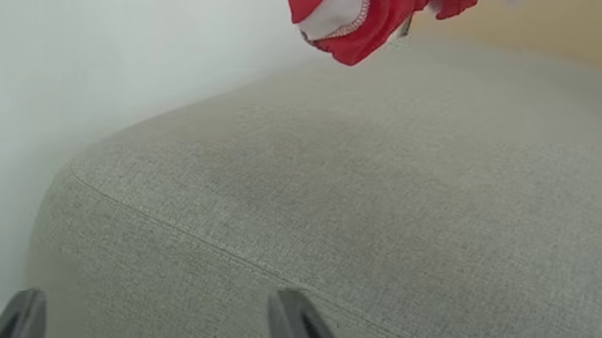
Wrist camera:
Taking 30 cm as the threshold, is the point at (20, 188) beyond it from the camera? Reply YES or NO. YES
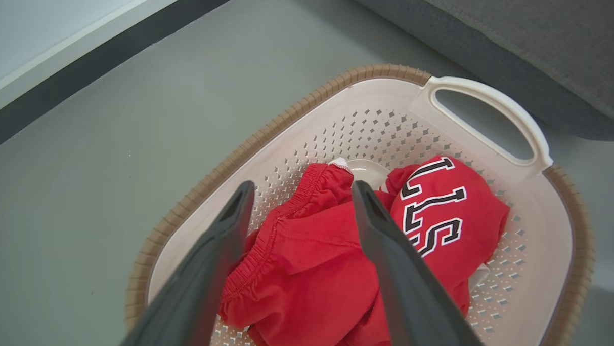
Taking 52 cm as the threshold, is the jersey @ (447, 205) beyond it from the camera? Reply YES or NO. NO
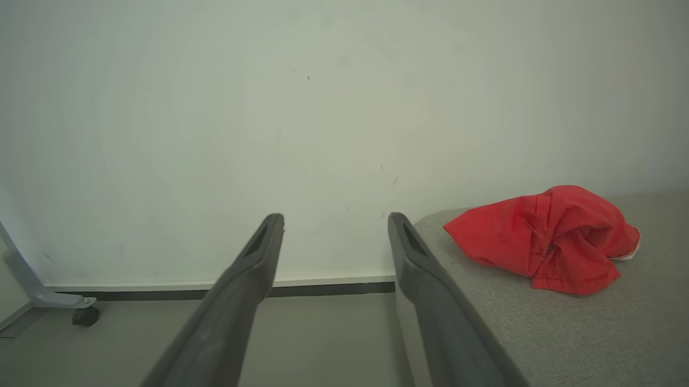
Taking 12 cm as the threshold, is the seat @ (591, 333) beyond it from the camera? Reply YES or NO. YES
